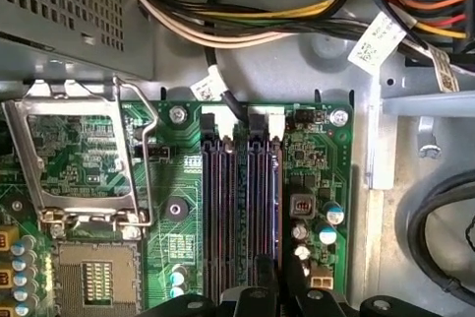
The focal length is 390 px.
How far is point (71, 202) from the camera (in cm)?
17.3
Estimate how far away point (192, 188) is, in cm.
17.8
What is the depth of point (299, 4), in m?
0.176
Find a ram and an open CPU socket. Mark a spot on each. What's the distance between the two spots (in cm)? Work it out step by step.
Ram: at (273, 206), depth ≈ 16.3 cm
Open CPU socket: at (94, 280), depth ≈ 18.5 cm
Offset in the image plane ≈ 9.2 cm
Depth offset = 18.5 − 16.3 = 2.2 cm
Total distance = √(offset in the image plane² + depth offset²) = √(9.2² + 2.2²) = 9.5 cm
